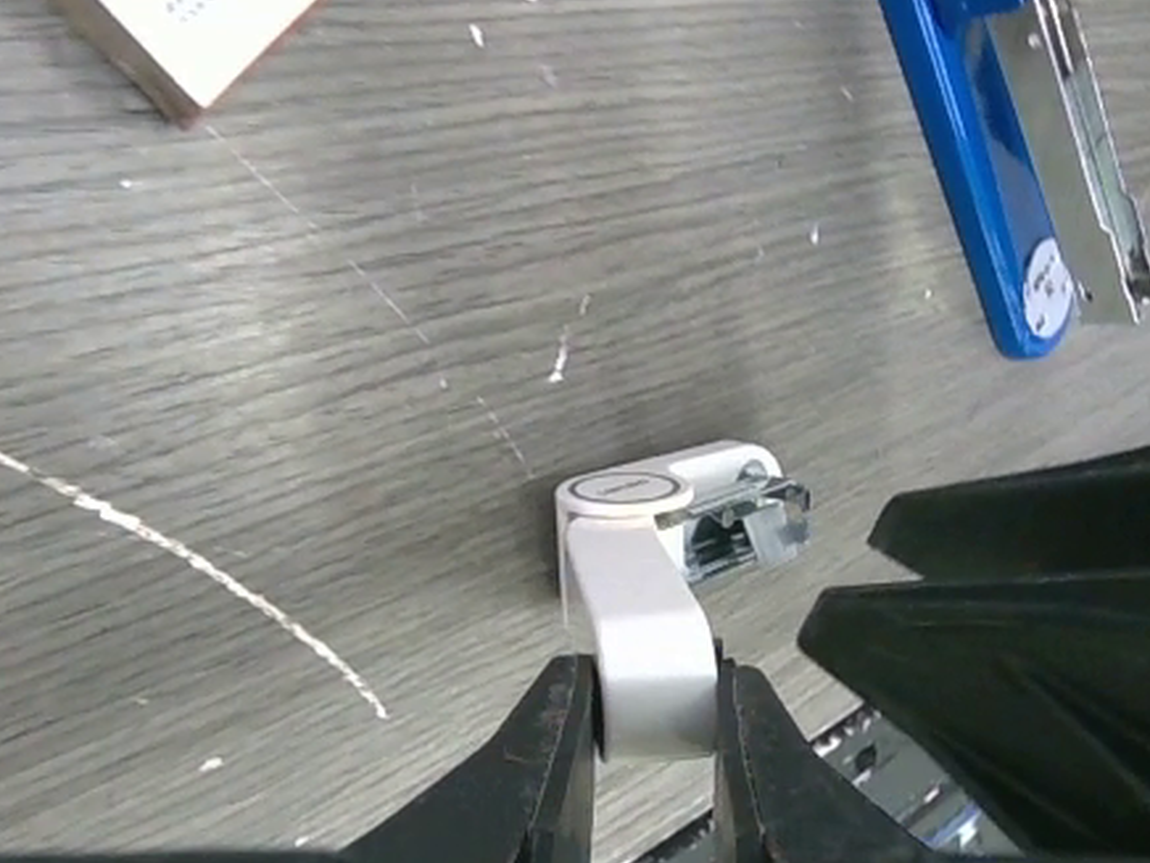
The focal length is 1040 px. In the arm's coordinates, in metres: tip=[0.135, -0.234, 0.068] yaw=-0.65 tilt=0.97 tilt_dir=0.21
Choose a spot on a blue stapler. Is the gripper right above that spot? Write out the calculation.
Blue stapler: at (979, 9)
Where the gripper would land: (434, 612)
Offset right in the image ~ 0.130 m
Offset up in the image ~ 0.124 m
Image right, in the arm's axes = (cos(yaw), sin(yaw)) = (cos(-0.65), sin(-0.65)) = (0.796, -0.605)
Image up, in the arm's axes = (-sin(yaw), cos(yaw)) = (0.605, 0.796)
Move = offset right * image right + offset up * image up = 0.130 * (0.796, -0.605) + 0.124 * (0.605, 0.796) = (0.178, 0.020) m
Target = tip + move = (0.135, -0.234) + (0.178, 0.020) = (0.313, -0.214) m
Length of the move = sqrt(0.178**2 + 0.020**2) = 0.179 m
Lined up (within 0.02 m)? 0.179 >= 0.02, so no
